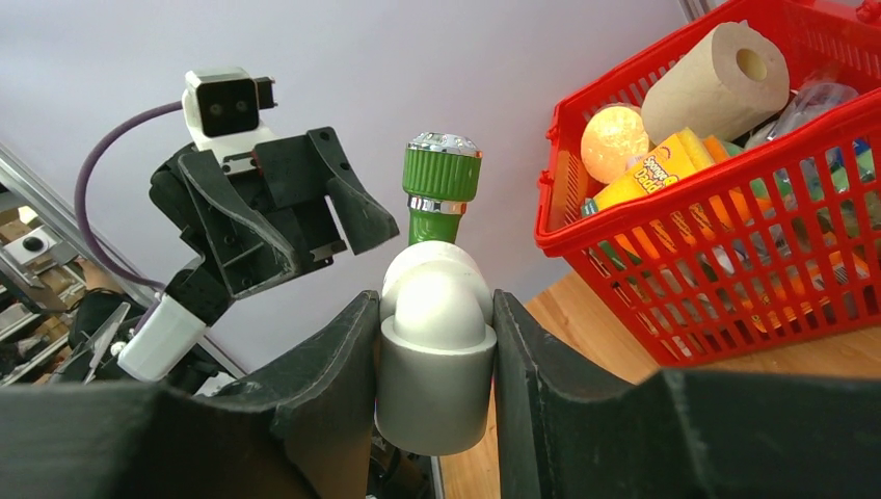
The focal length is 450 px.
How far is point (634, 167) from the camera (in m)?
0.427
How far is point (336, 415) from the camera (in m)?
0.079
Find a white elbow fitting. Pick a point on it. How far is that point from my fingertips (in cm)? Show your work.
Where the fingertips would meet: pixel (418, 301), depth ~ 14.9 cm
White elbow fitting: pixel (435, 304), depth ~ 12.3 cm
Forward = object depth - fingertip depth = 12.3 - 14.9 = -2.6 cm
Right of the fingertips ~ 0.6 cm
Down from the fingertips ~ -0.2 cm
Total distance = sqrt(forward**2 + right**2 + down**2) = sqrt((-2.6)**2 + 0.6**2 + (-0.2)**2) = 2.7 cm
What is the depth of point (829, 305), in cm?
41.0
